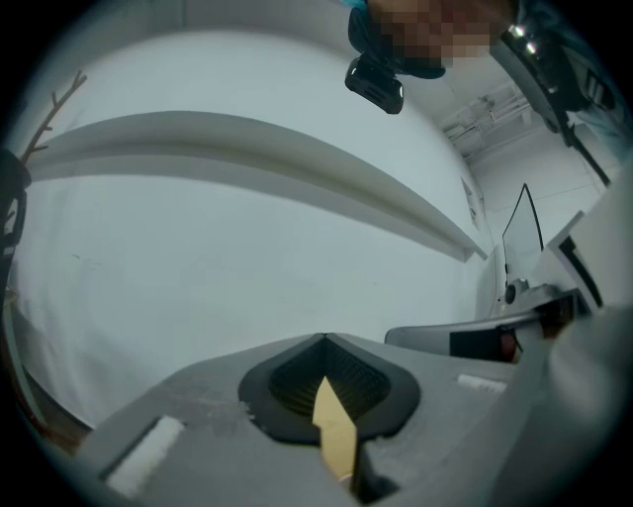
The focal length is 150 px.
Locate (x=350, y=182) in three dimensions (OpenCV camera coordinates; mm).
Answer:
(141, -307, 594)

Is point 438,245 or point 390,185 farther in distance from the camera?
point 438,245

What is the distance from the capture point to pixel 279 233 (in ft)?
1.559

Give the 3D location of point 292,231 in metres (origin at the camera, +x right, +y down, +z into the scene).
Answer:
(-0.085, -0.078, 0.493)

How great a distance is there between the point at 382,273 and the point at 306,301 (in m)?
0.364

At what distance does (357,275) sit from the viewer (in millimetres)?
574

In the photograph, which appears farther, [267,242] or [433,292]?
[433,292]

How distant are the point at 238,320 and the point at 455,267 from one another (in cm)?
153.3

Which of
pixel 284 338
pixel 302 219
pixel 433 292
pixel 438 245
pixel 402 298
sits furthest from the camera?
pixel 438 245

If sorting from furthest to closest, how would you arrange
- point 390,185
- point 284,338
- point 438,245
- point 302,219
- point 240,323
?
point 438,245
point 390,185
point 302,219
point 284,338
point 240,323

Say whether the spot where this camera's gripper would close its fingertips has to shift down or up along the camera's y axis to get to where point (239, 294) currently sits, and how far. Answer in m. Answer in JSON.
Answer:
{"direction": "down", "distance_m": 0.065}

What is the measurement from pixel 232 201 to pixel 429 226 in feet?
3.647

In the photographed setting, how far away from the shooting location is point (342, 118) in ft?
1.532

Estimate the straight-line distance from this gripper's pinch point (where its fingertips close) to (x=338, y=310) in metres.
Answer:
0.443

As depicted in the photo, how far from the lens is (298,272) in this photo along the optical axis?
483 millimetres

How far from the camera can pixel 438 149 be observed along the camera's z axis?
2.983 ft

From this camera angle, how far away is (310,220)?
52.4 cm

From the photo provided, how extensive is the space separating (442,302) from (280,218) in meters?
1.161

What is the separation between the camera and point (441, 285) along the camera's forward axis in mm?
855

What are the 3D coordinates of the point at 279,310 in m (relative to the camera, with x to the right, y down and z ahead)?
(-0.119, 0.175, 0.442)

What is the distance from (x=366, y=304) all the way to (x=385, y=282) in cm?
14.2

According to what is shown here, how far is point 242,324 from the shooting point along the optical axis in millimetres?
393

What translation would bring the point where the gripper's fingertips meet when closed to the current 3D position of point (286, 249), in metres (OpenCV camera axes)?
(-0.110, -0.071, 0.367)

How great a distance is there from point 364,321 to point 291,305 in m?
0.310

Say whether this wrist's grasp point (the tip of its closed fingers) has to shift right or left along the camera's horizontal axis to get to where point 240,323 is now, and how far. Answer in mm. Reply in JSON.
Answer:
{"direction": "left", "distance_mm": 236}

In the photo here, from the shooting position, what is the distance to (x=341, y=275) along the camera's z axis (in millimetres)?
545
